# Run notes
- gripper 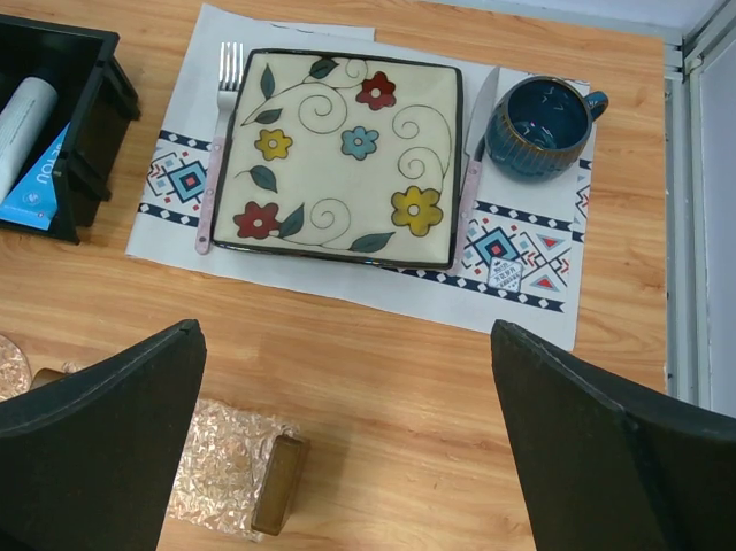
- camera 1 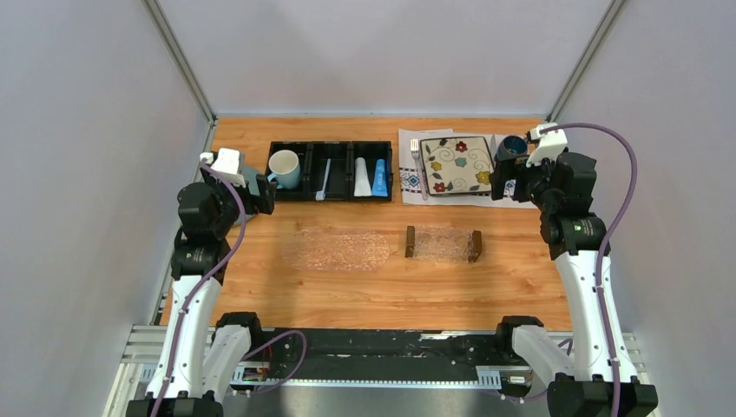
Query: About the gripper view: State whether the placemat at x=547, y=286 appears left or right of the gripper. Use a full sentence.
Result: With respect to the fingers, the placemat at x=547, y=286 is located on the right.
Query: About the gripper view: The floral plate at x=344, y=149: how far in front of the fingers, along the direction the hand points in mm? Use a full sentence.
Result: Only counting the approach direction, the floral plate at x=344, y=149 is forward of the fingertip plane by 304 mm.
